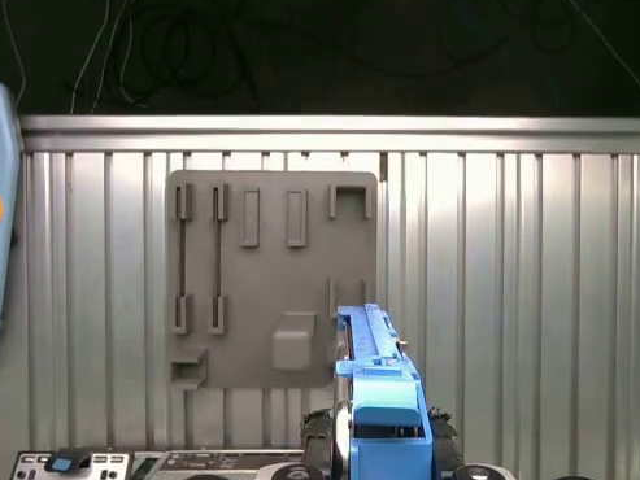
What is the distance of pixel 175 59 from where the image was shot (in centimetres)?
135.7

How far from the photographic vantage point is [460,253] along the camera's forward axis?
519mm

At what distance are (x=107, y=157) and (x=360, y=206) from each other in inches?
10.30

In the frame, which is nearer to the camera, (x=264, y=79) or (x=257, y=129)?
(x=257, y=129)

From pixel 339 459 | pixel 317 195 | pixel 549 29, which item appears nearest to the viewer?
pixel 339 459

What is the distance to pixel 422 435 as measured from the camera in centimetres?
13.1

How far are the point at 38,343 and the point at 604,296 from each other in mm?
582

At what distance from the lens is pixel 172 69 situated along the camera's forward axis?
53.49 inches

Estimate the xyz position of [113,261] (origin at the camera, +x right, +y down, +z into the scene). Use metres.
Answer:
(-0.208, 0.022, 0.527)

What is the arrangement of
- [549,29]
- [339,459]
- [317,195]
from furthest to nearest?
[549,29]
[317,195]
[339,459]

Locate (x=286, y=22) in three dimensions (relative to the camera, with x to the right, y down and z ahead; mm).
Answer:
(-87, -566, 1335)

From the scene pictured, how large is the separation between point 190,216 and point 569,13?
1.26 m

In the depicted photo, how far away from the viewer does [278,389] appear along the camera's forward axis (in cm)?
52.4

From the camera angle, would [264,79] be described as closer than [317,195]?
No

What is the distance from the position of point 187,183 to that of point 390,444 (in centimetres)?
41.6

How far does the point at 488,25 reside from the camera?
1.31m

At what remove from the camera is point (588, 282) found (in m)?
0.52

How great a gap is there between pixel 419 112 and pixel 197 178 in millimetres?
947

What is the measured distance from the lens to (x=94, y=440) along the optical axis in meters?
0.53

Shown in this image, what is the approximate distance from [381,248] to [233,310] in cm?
16.1

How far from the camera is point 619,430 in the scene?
518mm

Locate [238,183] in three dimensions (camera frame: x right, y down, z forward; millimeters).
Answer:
(-80, -56, 512)

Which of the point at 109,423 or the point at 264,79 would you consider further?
the point at 264,79
